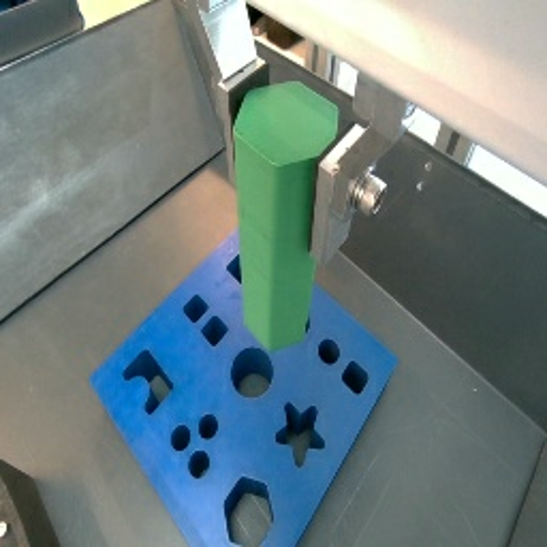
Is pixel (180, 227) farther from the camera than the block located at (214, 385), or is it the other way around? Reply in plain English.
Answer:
Between the block located at (214, 385) and pixel (180, 227), the one that lies farther from the camera is pixel (180, 227).
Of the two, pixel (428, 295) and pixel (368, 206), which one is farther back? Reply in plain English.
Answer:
Of pixel (428, 295) and pixel (368, 206), the more remote from the camera is pixel (428, 295).
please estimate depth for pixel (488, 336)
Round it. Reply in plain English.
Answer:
Looking through the camera, pixel (488, 336) is about 0.37 metres away.
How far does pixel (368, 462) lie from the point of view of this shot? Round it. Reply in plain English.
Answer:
As far as I can tell, pixel (368, 462) is 0.35 metres from the camera.
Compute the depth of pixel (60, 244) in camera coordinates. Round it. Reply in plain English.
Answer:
The camera sees pixel (60, 244) at a depth of 0.46 metres.
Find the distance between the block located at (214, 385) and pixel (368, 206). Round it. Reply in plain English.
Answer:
The estimated distance from pixel (368, 206) to the block located at (214, 385) is 0.27 metres.
